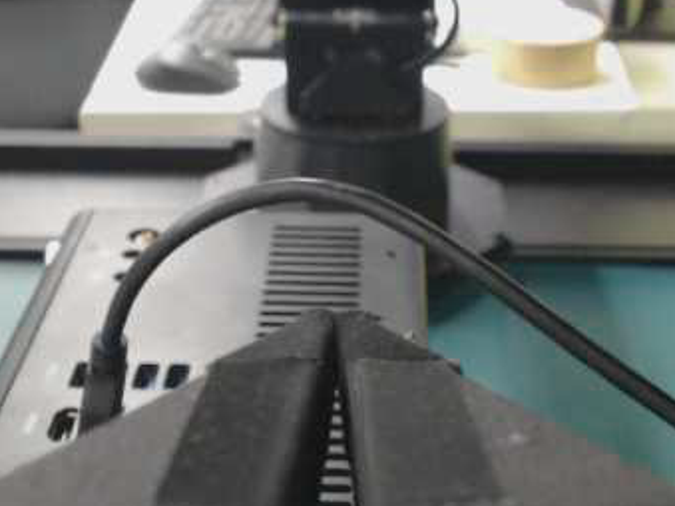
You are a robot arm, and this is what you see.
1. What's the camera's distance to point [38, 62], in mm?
1832
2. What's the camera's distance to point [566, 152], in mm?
999
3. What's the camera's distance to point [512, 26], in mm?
1180
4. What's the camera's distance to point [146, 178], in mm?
976
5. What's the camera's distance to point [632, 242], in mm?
884
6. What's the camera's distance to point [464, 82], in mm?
1165
